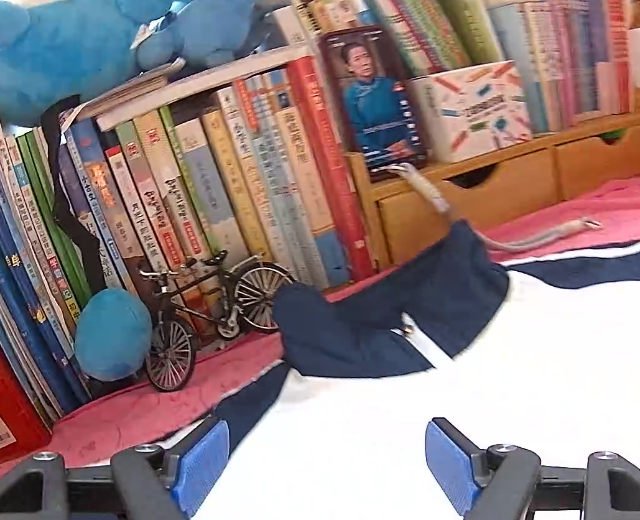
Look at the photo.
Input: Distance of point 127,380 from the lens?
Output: It's roughly 14.8in from the lens.
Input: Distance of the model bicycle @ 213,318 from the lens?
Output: It's roughly 15.8in from the lens.
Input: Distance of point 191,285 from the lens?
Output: It's roughly 15.8in from the lens.
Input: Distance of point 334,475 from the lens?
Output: It's roughly 8.3in from the lens.
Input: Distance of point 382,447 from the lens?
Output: It's roughly 8.8in from the lens.
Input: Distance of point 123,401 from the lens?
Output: It's roughly 14.1in from the lens.
